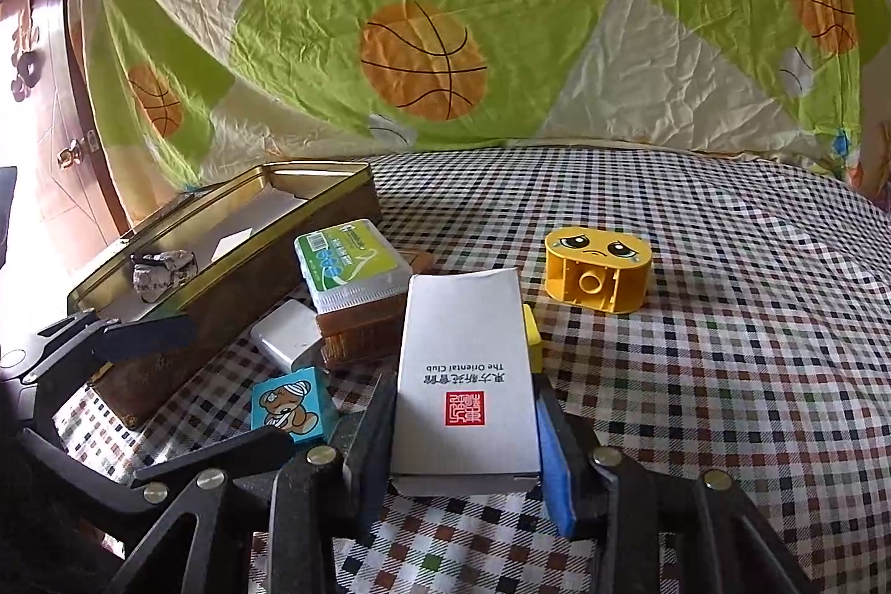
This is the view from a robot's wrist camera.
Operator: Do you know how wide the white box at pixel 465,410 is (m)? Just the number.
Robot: 0.039
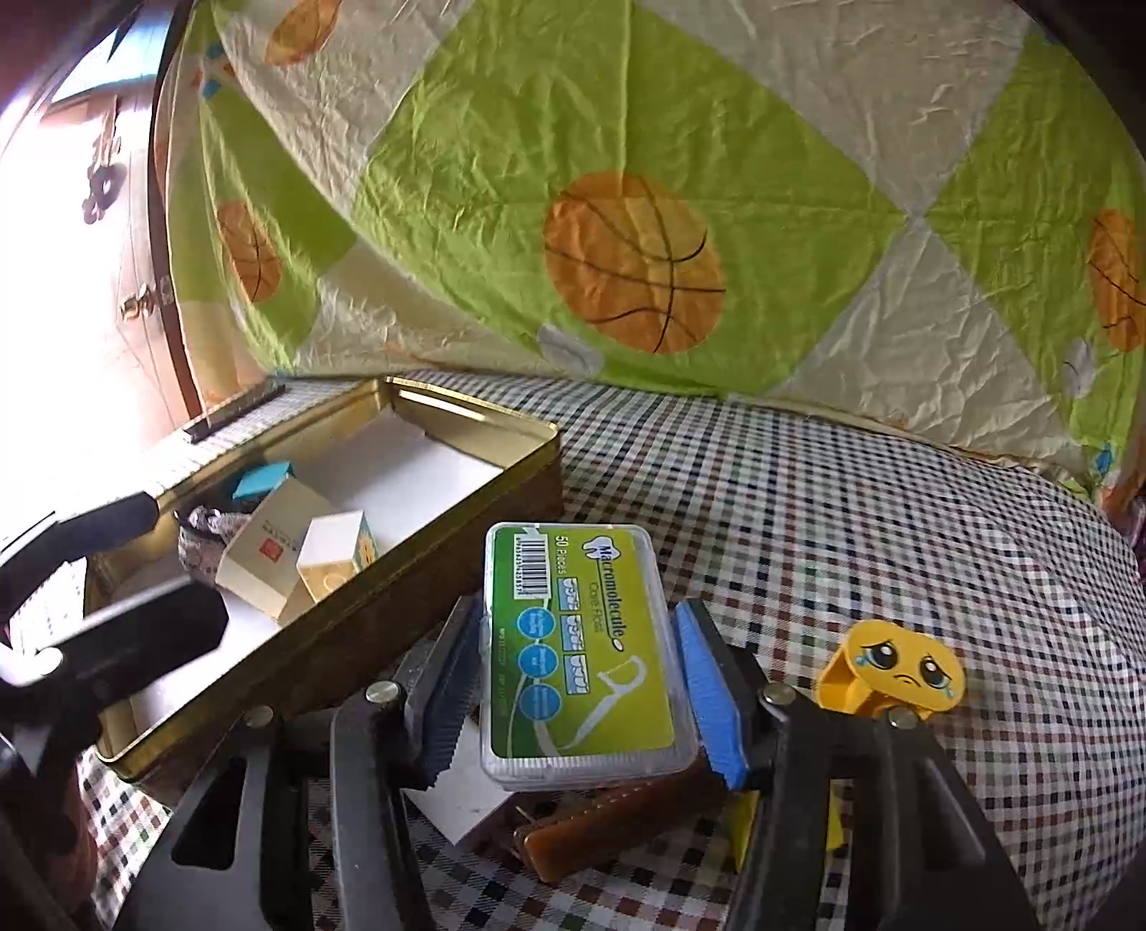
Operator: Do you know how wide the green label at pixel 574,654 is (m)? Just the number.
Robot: 0.042
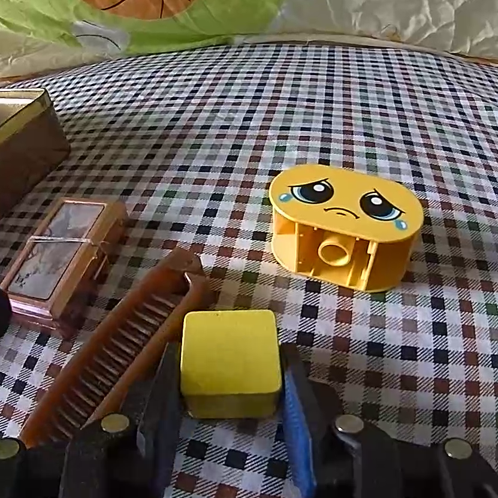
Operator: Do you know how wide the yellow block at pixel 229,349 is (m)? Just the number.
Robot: 0.029
